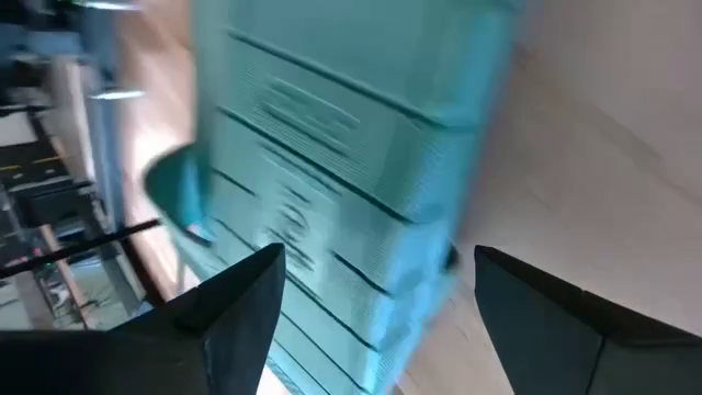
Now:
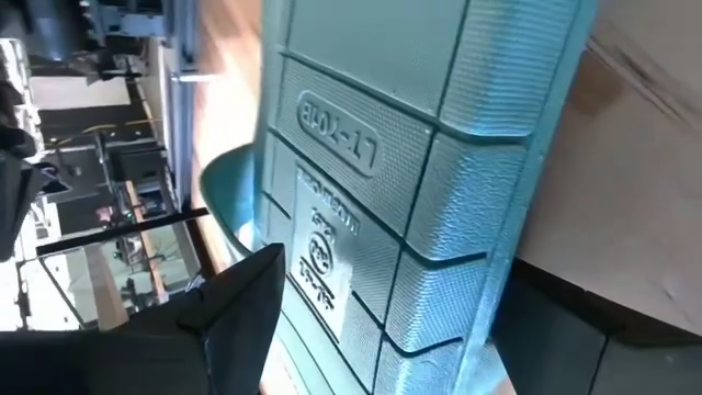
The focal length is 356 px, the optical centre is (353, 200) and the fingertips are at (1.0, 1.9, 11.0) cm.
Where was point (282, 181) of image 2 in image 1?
[242, 161]
